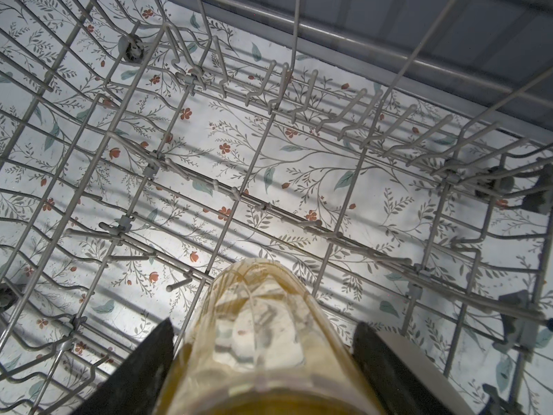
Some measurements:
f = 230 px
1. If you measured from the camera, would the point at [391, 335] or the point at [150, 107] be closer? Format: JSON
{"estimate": "point at [391, 335]"}
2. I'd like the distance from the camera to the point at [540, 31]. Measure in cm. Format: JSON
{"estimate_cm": 24}
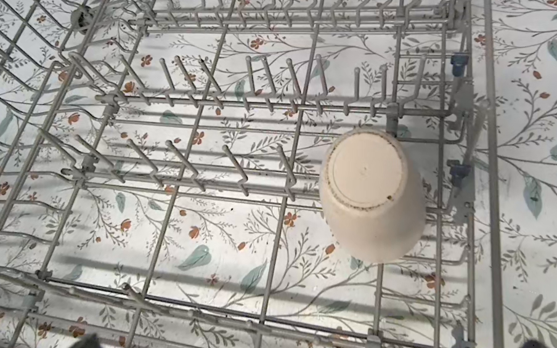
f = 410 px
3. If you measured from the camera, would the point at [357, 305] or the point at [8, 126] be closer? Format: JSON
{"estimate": "point at [357, 305]"}
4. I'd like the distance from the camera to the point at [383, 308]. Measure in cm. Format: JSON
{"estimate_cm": 35}
